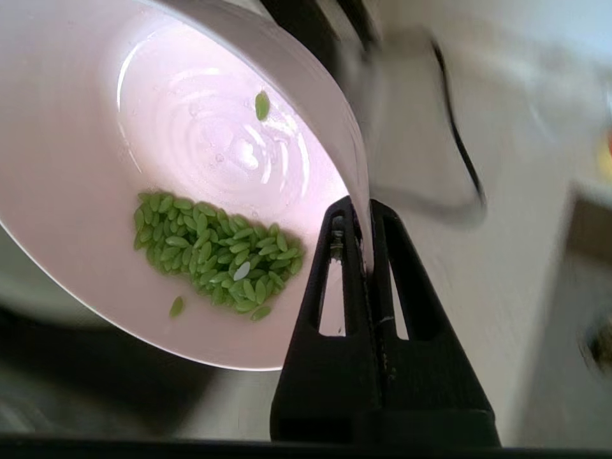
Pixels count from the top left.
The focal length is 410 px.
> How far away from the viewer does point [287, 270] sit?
About 16.8 cm
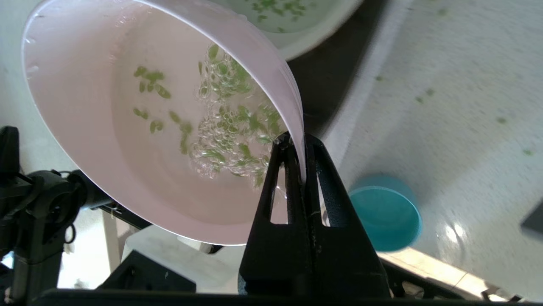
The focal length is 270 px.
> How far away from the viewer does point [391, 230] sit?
About 41.8 cm
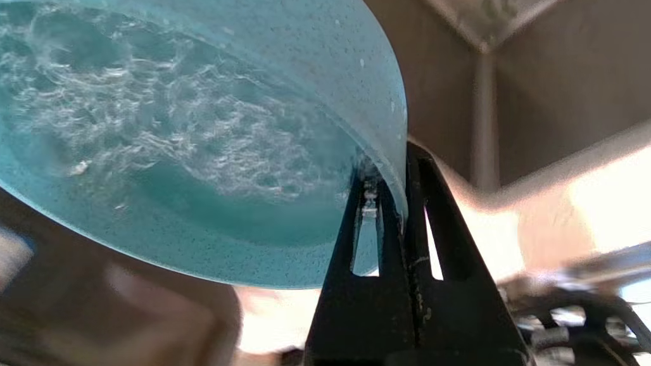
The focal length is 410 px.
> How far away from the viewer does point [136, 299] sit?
About 44.8 cm
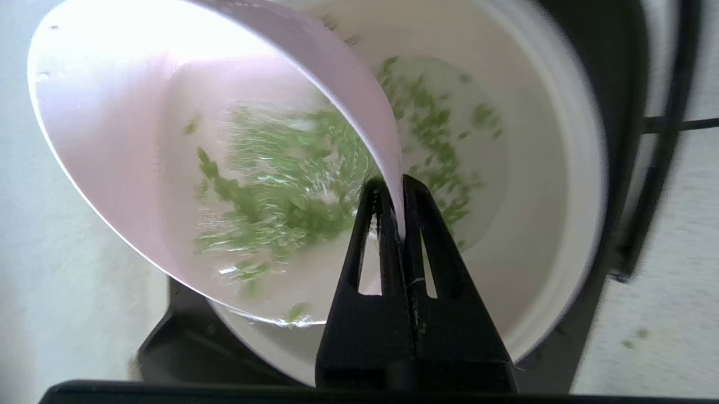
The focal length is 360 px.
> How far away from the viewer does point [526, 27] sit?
About 15.7 cm
